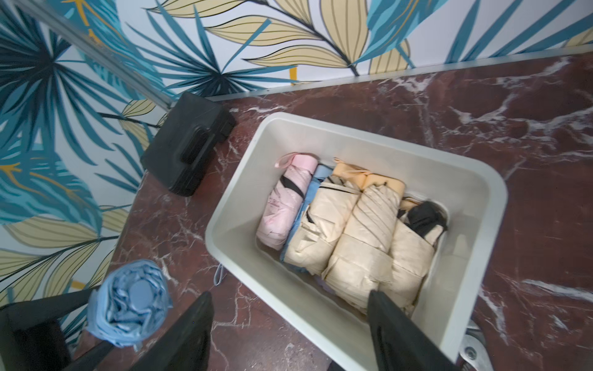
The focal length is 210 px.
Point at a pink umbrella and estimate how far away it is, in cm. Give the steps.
Location: (286, 202)
Edge pixels: (266, 245), (302, 153)
Span in pixels = √((302 − 266)² + (245 − 153)²) = 99 px
Real span ≈ 15.6 cm
Depth = focal length × real span ÷ span in pixels = 210 × 15.6 ÷ 99 = 33.1 cm
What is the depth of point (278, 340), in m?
0.352
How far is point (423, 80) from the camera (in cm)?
39.7
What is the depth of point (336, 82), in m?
0.485
